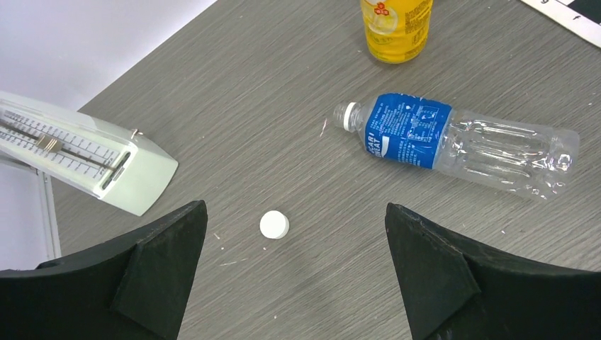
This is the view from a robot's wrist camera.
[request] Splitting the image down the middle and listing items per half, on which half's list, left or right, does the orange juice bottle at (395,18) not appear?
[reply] left
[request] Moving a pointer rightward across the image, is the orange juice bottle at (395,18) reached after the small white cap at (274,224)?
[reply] yes
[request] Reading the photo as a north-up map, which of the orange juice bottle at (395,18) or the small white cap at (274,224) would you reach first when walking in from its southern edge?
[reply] the small white cap
